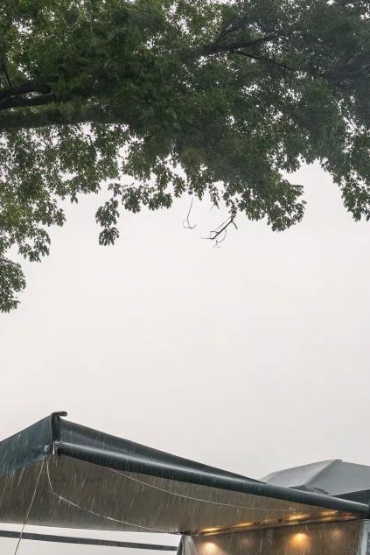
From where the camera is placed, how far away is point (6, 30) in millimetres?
12181

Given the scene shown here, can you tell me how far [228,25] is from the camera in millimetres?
13568

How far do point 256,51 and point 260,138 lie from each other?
1.64 m

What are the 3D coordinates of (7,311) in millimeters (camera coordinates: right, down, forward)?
(-3116, 593, 16024)

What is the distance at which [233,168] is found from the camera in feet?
42.0

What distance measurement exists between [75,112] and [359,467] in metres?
5.99

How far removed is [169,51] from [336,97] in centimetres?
280

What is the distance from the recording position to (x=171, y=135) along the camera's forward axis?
11680mm

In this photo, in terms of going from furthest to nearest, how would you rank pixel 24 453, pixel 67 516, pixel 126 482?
pixel 67 516 → pixel 126 482 → pixel 24 453

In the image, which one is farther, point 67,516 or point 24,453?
point 67,516

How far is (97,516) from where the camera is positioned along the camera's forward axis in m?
11.6

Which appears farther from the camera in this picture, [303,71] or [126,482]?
[303,71]

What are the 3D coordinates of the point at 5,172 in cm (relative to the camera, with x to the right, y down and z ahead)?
(-298, -174, 1528)

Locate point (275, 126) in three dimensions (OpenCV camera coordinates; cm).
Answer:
(133, -223, 1390)

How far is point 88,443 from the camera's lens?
24.6 feet

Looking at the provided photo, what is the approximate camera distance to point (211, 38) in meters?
13.7

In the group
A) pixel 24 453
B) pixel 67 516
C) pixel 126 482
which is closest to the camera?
pixel 24 453

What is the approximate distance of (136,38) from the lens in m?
11.2

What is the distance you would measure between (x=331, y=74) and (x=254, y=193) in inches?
81.9

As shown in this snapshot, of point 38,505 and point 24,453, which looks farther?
point 38,505

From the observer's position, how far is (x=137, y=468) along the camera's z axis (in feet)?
25.9

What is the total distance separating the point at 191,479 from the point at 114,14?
19.6 feet

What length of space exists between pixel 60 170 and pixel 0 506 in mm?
6192
